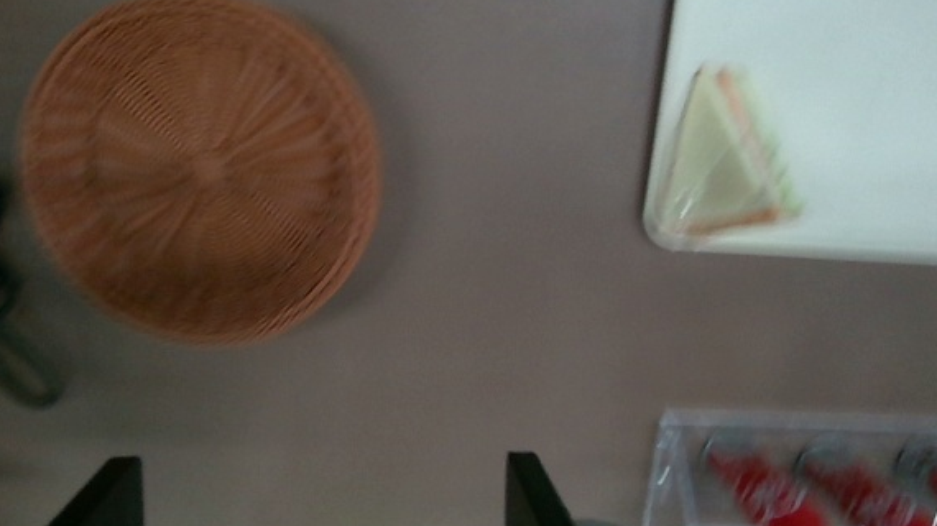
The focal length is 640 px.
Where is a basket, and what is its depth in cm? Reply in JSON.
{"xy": [201, 161], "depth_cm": 56.1}
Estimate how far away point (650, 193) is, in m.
0.575
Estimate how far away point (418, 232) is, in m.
0.585
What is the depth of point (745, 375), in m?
0.614
